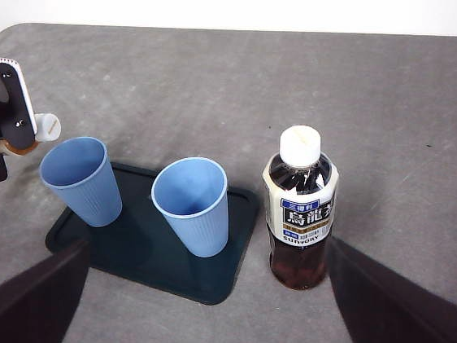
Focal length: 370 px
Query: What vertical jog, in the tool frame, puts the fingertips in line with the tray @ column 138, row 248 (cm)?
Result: 20.2 cm down
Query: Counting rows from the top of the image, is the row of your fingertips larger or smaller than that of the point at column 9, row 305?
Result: smaller
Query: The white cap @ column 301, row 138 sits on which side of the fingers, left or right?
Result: right
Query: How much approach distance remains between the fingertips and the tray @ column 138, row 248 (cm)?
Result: 29.4 cm
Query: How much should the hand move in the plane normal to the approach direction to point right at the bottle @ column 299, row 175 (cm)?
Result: 7.2 cm right, 4.2 cm down
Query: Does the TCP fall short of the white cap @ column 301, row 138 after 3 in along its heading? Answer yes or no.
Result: yes
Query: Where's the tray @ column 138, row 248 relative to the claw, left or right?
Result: left
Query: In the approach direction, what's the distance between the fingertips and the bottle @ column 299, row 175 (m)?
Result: 0.161 m
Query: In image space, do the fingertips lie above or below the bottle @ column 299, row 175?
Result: below
